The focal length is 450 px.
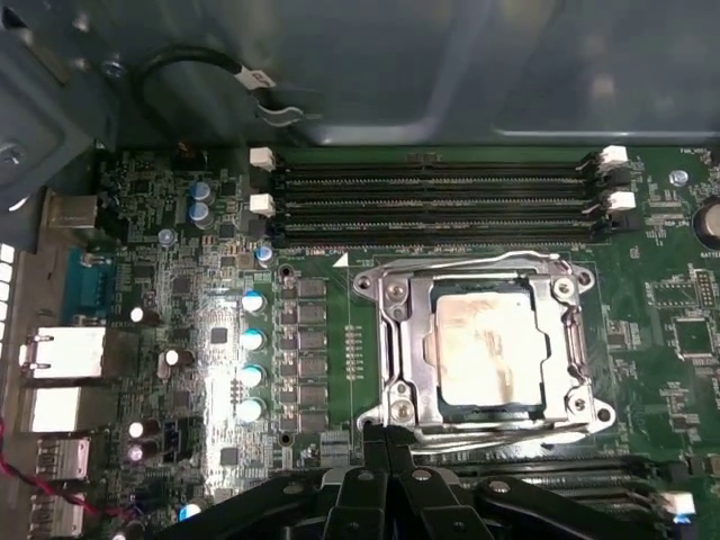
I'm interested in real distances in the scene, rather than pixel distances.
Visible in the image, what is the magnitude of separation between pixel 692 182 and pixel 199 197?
22.0cm

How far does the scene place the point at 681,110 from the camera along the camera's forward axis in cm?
18.3

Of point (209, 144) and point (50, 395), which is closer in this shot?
point (50, 395)

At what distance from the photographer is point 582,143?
0.203 m

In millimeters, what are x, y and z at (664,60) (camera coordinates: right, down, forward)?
(106, -74, 152)

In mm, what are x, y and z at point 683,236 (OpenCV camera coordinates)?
(145, -17, 197)

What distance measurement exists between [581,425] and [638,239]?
86 mm

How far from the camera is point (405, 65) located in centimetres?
15.5

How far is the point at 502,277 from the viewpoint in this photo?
18.4cm

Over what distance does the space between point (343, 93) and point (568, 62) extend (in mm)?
80

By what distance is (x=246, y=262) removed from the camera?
18.3cm

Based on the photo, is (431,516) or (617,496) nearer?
(431,516)

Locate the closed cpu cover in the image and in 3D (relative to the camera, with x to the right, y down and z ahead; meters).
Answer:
(406, 339), at (0.019, 0.025, 0.176)

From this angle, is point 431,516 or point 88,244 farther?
point 88,244

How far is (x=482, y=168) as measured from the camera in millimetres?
196

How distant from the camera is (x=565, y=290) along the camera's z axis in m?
0.183

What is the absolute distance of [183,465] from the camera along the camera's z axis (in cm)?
16.8

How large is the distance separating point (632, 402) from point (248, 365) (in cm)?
15.6
